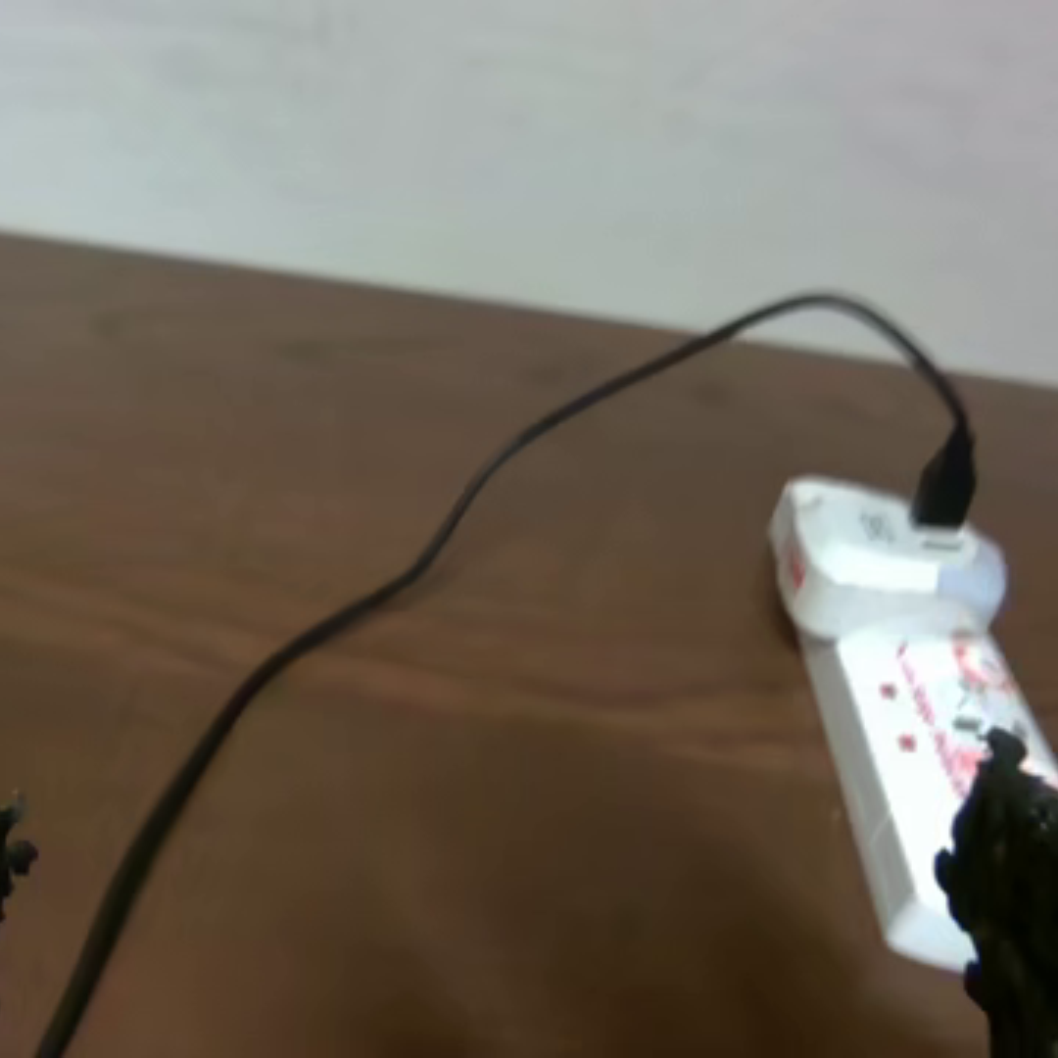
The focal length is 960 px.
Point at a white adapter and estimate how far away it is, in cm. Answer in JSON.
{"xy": [891, 586], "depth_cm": 31.3}
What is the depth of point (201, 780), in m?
0.282
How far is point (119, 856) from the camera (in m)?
0.260
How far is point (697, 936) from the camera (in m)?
0.255
